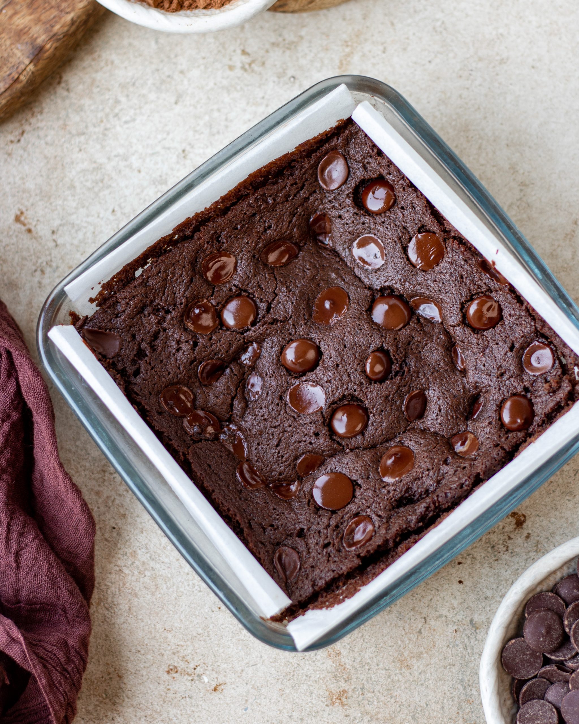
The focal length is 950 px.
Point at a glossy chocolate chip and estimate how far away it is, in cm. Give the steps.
Pixel: (543, 631)
Edge pixels: (537, 610), (550, 651)
Size in the image = sqrt((550 - 537)^2 + (651 - 610)^2) = 43 px
Physical size ≈ 1.8 cm
Depth = focal length * physical size / size in the image = 950 * 1.8 / 43 = 39.8 cm
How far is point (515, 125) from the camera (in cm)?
44.1
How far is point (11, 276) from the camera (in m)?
0.450
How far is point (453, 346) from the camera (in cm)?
38.5
